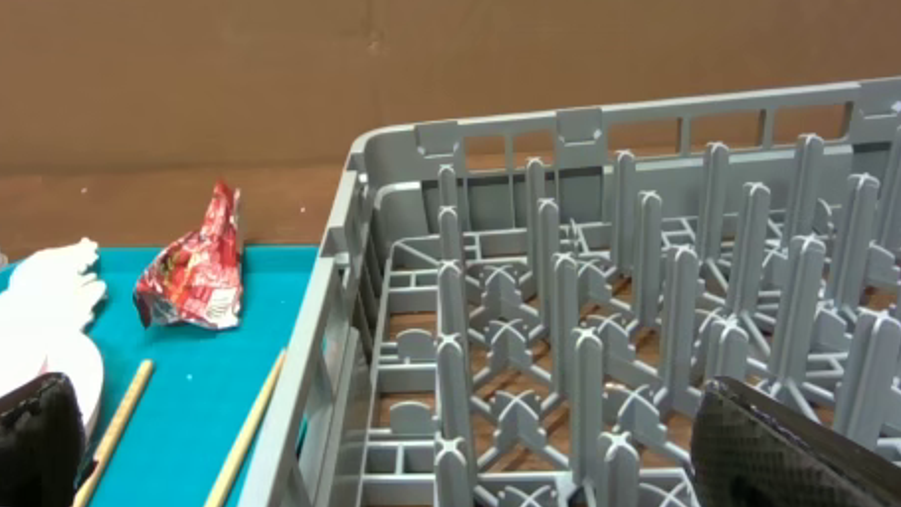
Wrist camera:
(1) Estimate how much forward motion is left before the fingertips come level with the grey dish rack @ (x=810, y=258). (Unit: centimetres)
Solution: 16.7
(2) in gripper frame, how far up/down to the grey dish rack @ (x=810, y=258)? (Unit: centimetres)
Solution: down by 7.8
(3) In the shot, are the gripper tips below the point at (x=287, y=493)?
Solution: no
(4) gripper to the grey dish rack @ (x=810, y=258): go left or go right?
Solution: right
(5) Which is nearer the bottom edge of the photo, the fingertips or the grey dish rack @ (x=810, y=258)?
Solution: the fingertips
